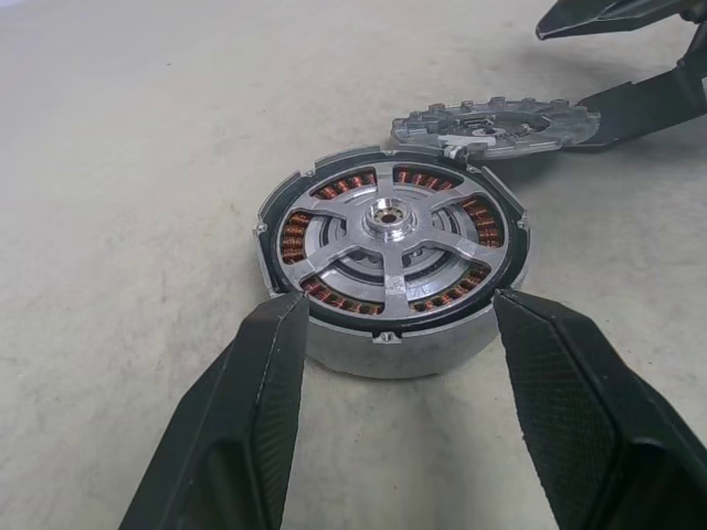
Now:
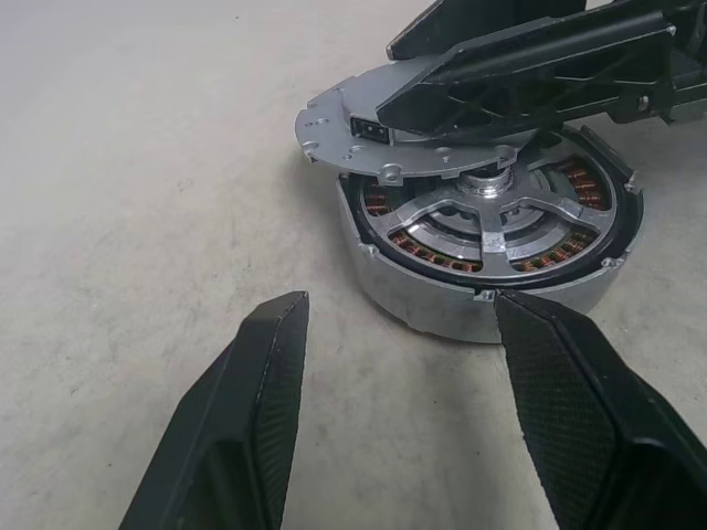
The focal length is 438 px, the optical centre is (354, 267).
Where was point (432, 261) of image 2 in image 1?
[340, 305]
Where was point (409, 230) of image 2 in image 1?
[321, 276]
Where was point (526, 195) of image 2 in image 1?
[426, 237]
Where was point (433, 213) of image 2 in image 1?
[343, 258]
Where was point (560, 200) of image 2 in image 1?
[458, 240]
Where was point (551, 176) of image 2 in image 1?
[454, 215]
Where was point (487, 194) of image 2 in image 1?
[393, 238]
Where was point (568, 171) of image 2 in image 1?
[471, 209]
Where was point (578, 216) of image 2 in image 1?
[473, 255]
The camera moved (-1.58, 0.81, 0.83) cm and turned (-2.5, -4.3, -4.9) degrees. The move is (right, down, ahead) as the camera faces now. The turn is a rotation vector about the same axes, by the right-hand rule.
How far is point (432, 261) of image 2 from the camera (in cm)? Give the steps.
Match in image 1: (340, 305)
Lens distortion: small
With the camera's turn undone = (340, 305) rotated by (2.5, 4.3, 4.9) degrees = (370, 286)
Disparity in x = 370 - 432 = -62 px
Pixels from centre = 370 - 354 = 16 px
Depth = (focal length * move right - pixels from centre * move ahead) / disparity = (438 * (-1.58) - 16 * 0.83) / (-62) = (-692.04 - 13.28) / (-62) = -705.32 / (-62) = 11.4 cm
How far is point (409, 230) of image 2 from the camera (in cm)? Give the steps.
Match in image 1: (321, 276)
Lens distortion: small
With the camera's turn undone = (321, 276) rotated by (2.5, 4.3, 4.9) degrees = (354, 255)
Disparity in x = 354 - 409 = -55 px
Pixels from centre = 354 - 354 = 0 px
Depth = (focal length * move right - pixels from centre * move ahead) / disparity = (438 * (-1.58) - 0 * 0.83) / (-55) = (-692.04 - 0) / (-55) = -692.04 / (-55) = 12.6 cm
